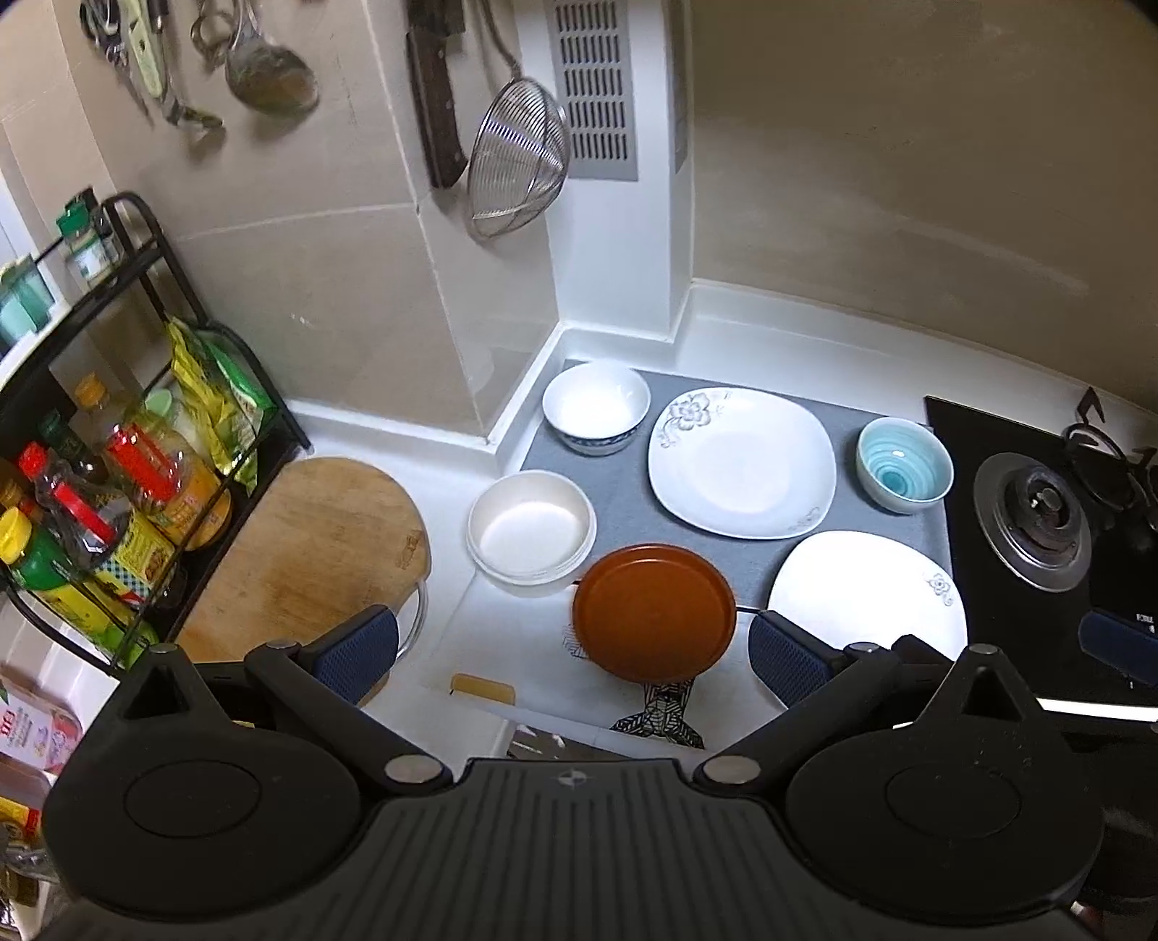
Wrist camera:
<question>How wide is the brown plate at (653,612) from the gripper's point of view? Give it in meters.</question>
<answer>0.15 meters</answer>
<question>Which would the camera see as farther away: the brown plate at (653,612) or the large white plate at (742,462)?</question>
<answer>the large white plate</answer>
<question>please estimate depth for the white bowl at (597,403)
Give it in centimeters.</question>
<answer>61 centimeters</answer>
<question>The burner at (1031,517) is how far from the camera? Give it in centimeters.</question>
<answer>47 centimeters</answer>
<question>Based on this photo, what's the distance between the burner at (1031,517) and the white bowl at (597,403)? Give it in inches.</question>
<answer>21 inches</answer>
